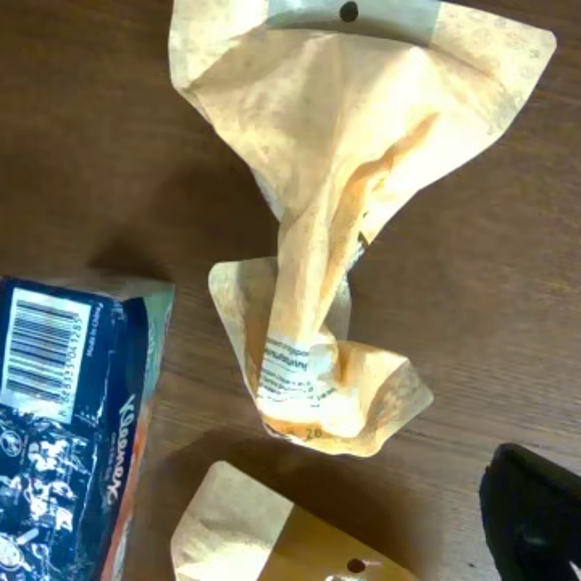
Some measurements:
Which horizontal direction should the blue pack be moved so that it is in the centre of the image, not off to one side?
right
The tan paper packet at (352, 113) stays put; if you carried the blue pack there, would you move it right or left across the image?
right
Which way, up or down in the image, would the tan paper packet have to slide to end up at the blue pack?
down
